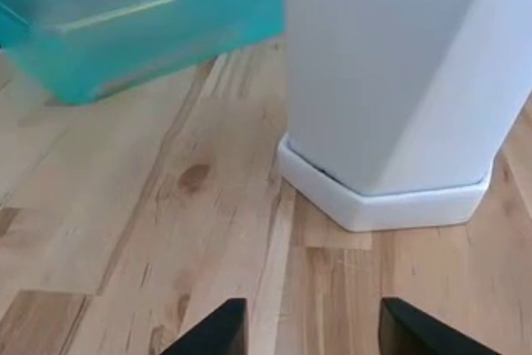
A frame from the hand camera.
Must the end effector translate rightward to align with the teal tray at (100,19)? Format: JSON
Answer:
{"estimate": false}
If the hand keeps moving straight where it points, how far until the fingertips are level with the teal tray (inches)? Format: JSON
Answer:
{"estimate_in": 11.9}
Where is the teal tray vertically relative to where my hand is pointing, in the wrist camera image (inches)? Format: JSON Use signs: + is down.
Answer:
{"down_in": -2.9}
